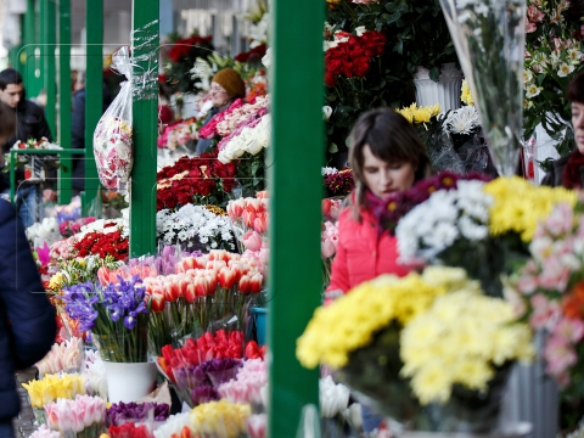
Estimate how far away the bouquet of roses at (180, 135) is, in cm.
2114.1
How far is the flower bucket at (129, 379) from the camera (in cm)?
1028.9
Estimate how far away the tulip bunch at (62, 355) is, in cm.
1161.7
